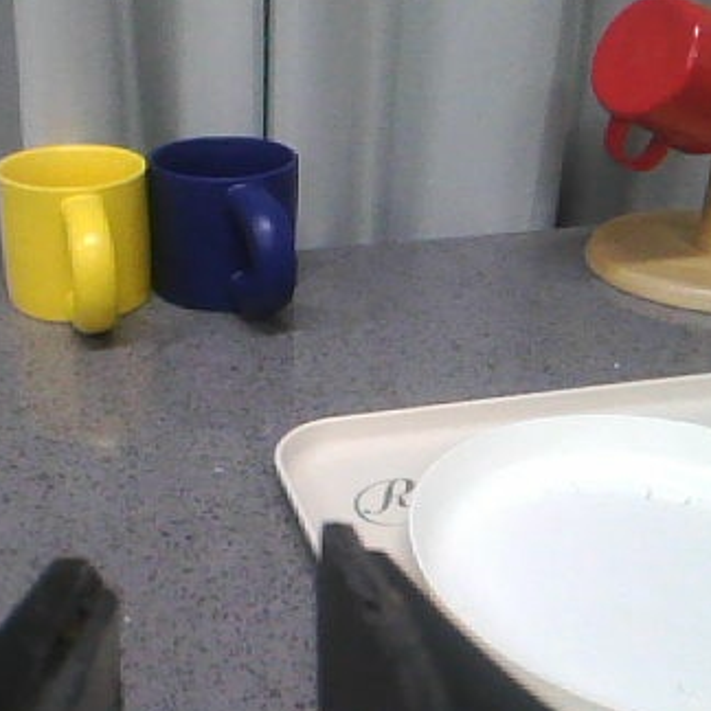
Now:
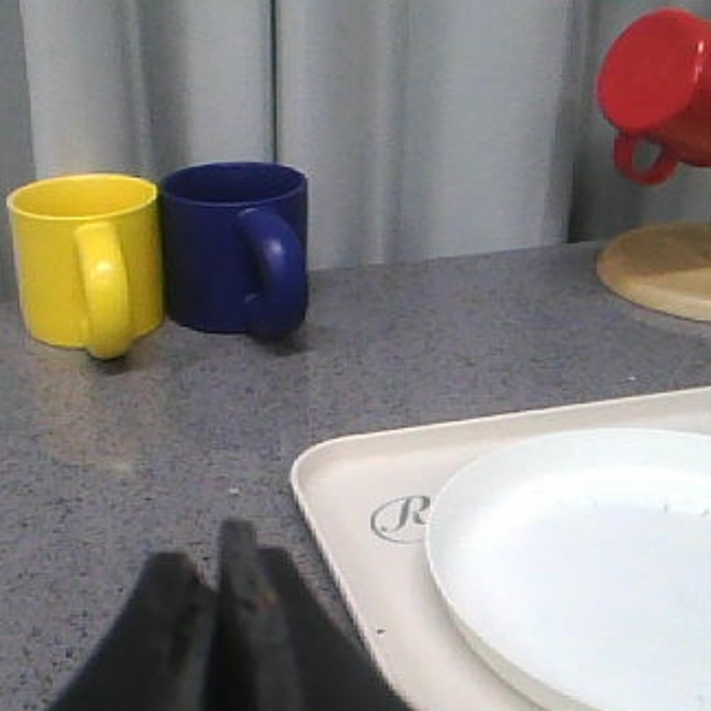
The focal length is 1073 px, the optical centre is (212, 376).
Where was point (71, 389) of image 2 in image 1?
[55, 364]
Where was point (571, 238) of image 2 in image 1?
[560, 222]
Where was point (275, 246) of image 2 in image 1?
[264, 223]
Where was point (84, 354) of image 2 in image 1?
[69, 328]
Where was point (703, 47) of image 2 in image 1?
[698, 32]
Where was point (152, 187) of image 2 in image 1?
[141, 160]
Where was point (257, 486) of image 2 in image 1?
[242, 465]
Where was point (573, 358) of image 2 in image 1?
[560, 344]
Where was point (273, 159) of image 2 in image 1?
[263, 134]
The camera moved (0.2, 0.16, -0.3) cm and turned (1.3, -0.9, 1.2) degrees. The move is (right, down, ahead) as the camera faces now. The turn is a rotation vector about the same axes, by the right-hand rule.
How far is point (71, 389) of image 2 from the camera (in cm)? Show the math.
Same point in image 1: (55, 364)
Lens distortion: small
Without the rotation = (55, 364) rotated by (-1.3, 0.9, -1.2) degrees = (72, 391)
Parallax in y = 391 - 389 = 2 px, too small to triangulate
Depth by eye ~ 58.1 cm
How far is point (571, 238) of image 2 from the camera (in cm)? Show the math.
Same point in image 1: (560, 222)
Lens distortion: small
Without the rotation = (560, 222) rotated by (-1.3, 0.9, -1.2) degrees = (575, 239)
Parallax in x = 575 - 571 = 4 px, too small to triangulate
Depth by eye ~ 75.8 cm
